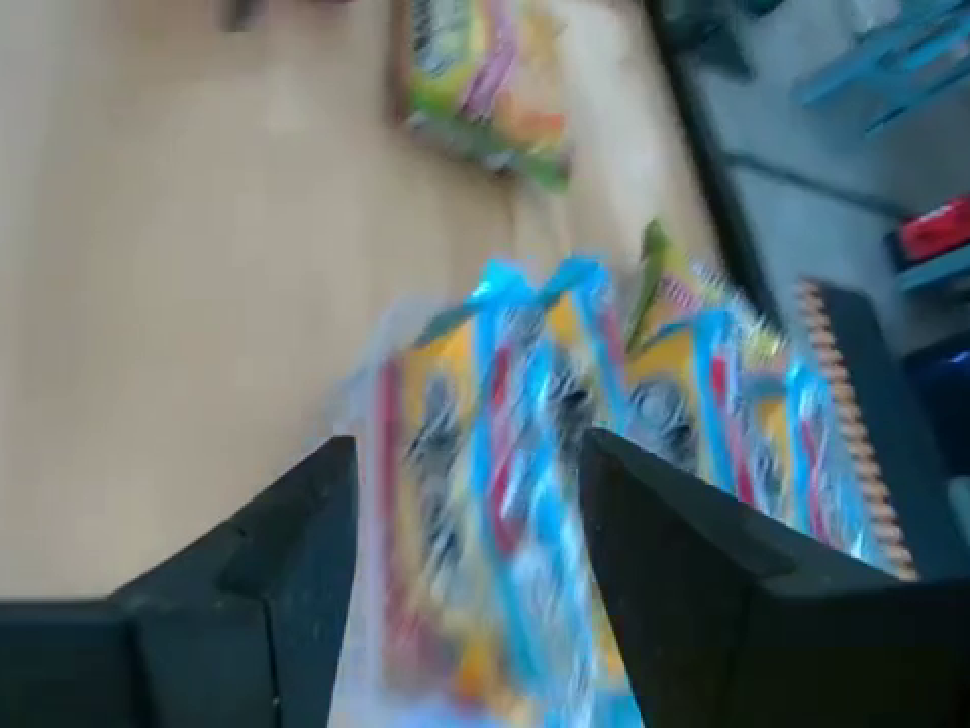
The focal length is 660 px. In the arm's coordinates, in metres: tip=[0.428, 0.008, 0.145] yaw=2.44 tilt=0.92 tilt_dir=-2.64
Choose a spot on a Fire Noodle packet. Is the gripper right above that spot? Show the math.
Fire Noodle packet: pixel (475, 83)
Spot straight below the gripper: (239, 588)
Gap right in the picture ~ 0.085 m
Gap up in the picture ~ 0.255 m
Picture right, in the arm's axes = (cos(yaw), sin(yaw)) = (cos(2.44), sin(2.44)) = (-0.764, 0.645)
Picture up, in the arm's axes = (-sin(yaw), cos(yaw)) = (-0.645, -0.764)
Move = gap right * picture right + gap up * picture up = 0.085 * (-0.764, 0.645) + 0.255 * (-0.645, -0.764) = (-0.229, -0.140) m
Target = tip + move = (0.428, 0.008) + (-0.229, -0.140) = (0.199, -0.132) m
Distance to move = sqrt((-0.229)**2 + (-0.140)**2) = 0.268 m
Lined up (within 0.02 m)? 0.268 >= 0.02, so no
